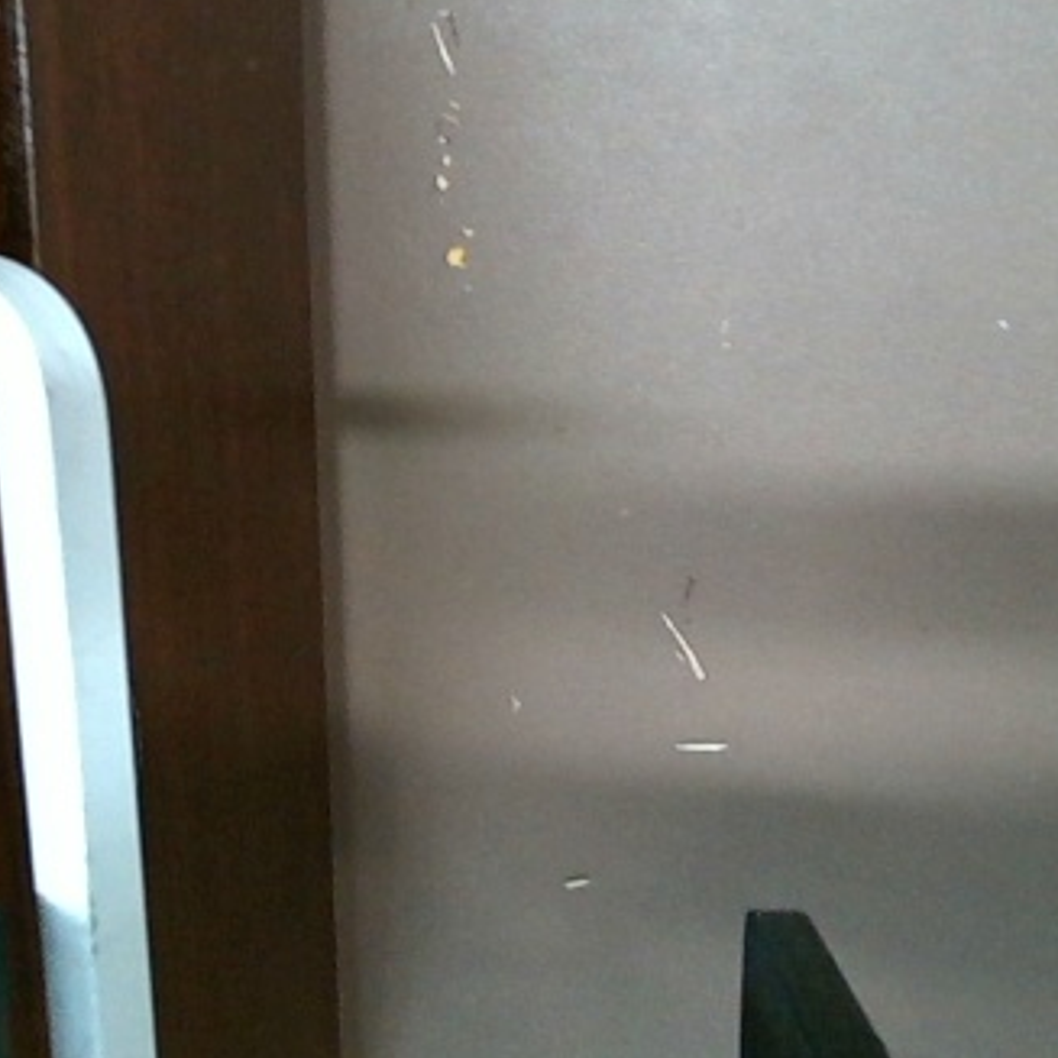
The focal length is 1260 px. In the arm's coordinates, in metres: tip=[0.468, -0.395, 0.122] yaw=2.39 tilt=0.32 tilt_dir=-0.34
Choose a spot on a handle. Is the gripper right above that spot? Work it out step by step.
Handle: pixel (79, 710)
Where the gripper would land: (579, 614)
Error right in the picture ≈ -0.026 m
Error up in the picture ≈ 0.039 m (measured parallel to the ground, though from here the point appears below the landing spot)
Picture right, in the arm's axes = (cos(yaw), sin(yaw)) = (cos(2.39), sin(2.39)) = (-0.731, 0.683)
Picture up, in the arm's axes = (-sin(yaw), cos(yaw)) = (-0.683, -0.731)
Move = error right * picture right + error up * picture up = -0.026 * (-0.731, 0.683) + 0.039 * (-0.683, -0.731) = (-0.008, -0.046) m
New position = tip + move = (0.468, -0.395) + (-0.008, -0.046) = (0.460, -0.441) m
Length of the move = sqrt((-0.008)^2 + (-0.046)^2) = 0.047 m
Lined up (within 0.02 m)? 0.047 >= 0.02, so no
